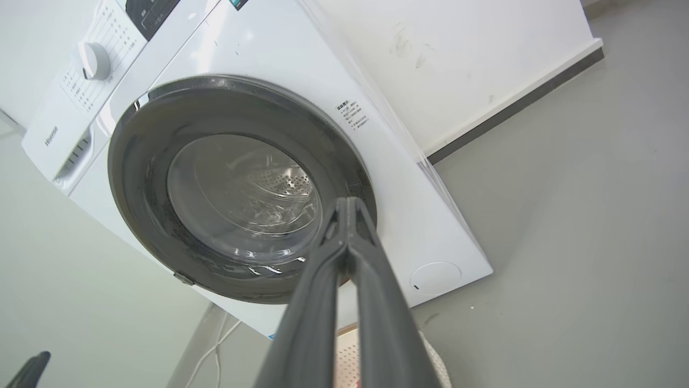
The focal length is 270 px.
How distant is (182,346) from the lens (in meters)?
1.194

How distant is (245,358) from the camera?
100.8 cm

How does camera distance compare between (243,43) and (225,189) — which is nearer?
(243,43)

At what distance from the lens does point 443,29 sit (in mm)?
841

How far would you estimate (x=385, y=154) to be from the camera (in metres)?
0.440

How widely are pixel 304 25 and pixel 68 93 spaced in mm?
417

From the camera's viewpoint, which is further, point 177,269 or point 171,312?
point 171,312

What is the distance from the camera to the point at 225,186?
1.783 ft

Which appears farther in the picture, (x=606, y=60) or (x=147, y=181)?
(x=606, y=60)

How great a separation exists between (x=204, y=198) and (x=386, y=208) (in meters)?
0.374

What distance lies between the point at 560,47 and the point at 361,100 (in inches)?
34.76

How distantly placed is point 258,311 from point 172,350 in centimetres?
81.1

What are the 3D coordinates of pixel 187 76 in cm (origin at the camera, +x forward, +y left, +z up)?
(39.2, 23.0, 17.4)

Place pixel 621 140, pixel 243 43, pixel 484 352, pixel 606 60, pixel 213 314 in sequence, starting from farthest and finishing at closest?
pixel 213 314 → pixel 606 60 → pixel 621 140 → pixel 484 352 → pixel 243 43

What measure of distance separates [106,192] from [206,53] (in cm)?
36.2

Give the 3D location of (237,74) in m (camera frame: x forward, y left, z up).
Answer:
(0.386, 0.152, 0.173)

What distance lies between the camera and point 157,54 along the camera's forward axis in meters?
0.382

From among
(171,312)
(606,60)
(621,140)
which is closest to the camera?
(621,140)

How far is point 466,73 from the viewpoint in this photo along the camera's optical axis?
90.0 cm

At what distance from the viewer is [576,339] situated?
0.433 metres

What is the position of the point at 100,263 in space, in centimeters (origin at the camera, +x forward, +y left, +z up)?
(108.2, 100.9, -29.8)

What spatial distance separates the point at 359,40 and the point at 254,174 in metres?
0.622

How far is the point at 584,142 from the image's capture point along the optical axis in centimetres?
68.9
